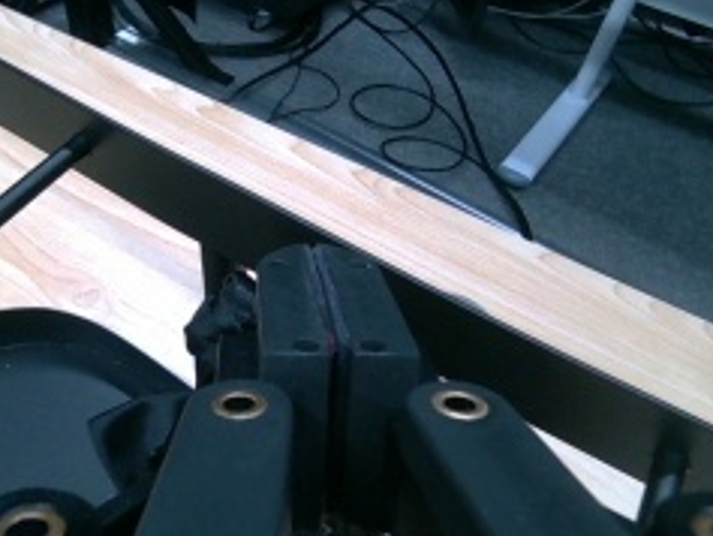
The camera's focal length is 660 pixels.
How far does the camera sit from the spot at x=540, y=462 (m)? Tell me briefly. Relative to the camera, the spot at x=540, y=462 sits at a depth of 0.07 metres.
Taking 3 metres as the threshold, is the spot at x=266, y=103 beyond it from the camera? (yes/no) no
What distance separates the spot at x=296, y=37 from the camera (m)? Tell me briefly. The depth of the spot at x=296, y=37 is 1.60 metres.
Can you tell if the spot at x=636, y=109 is more than 3.4 metres away from the camera? (yes/no) no
How far off is the spot at x=314, y=40 from whoever took this picture (m)? Tell me briefly. Seen from the camera, the spot at x=314, y=40 lies at a depth of 1.62 metres.
So how far away from us is the spot at x=711, y=34 in this picture (m)? Tell me briefly. Looking through the camera, the spot at x=711, y=34 is about 1.72 metres away.
Range to the spot at x=615, y=155 (m)? Tell me briefly. In camera coordinates, the spot at x=615, y=155 has a depth of 1.48 metres.
